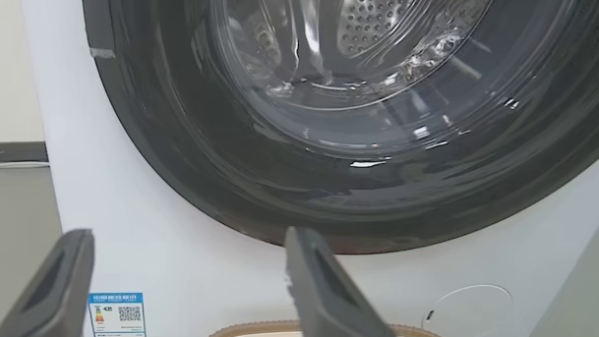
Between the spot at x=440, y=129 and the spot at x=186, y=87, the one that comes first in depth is the spot at x=186, y=87.
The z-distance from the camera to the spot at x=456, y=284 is 616 mm.
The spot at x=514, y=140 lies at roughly 503 mm from the camera.
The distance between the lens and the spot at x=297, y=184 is 473 mm.
